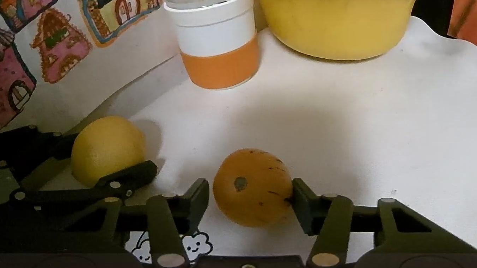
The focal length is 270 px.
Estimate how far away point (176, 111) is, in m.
0.249
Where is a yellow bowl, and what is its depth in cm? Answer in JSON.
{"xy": [344, 24], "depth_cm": 20.9}
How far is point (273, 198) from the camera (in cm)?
12.3
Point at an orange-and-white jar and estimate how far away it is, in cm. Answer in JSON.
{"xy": [211, 12], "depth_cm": 20.0}
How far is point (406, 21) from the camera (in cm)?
22.3
